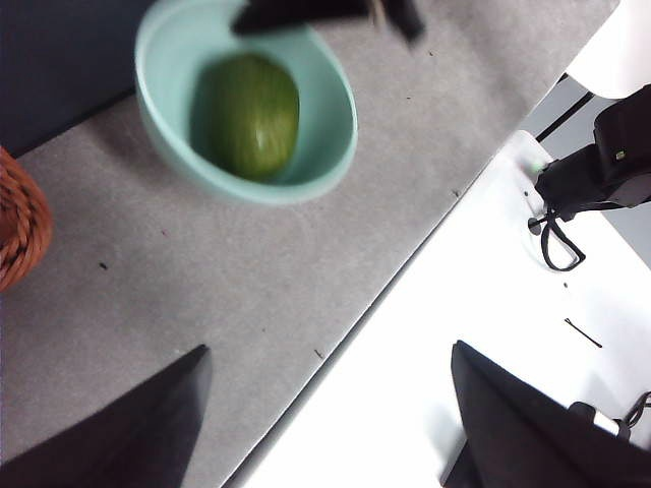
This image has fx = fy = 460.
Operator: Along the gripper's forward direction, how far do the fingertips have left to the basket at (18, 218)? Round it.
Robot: Something like 12 cm.
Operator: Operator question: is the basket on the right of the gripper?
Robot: nope
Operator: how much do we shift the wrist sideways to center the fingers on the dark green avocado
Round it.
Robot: My estimate is 5 cm to the left.
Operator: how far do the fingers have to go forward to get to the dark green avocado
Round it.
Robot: Looks like 18 cm.
